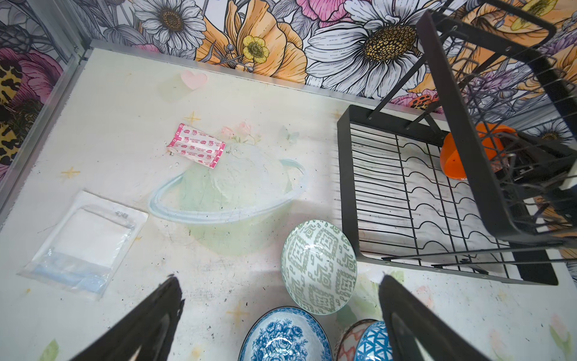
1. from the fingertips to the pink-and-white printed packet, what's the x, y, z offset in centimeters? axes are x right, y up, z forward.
(-16.0, 10.3, 27.8)
